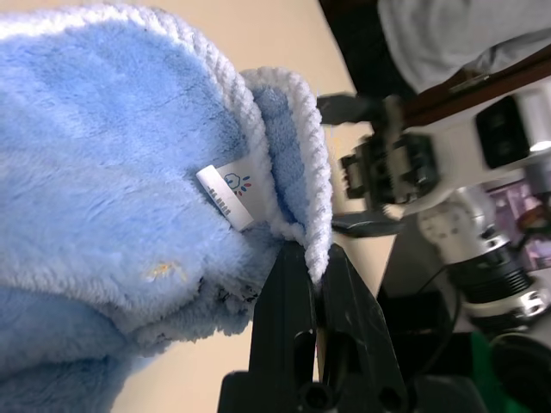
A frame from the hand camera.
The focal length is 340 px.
the surface at (190, 237) depth	11.7 centimetres
far object the small white tag at (232, 193) vs the surface at (292, 274)	the small white tag at (232, 193)
sensor-to-surface at (196, 401) distance	18.7 centimetres
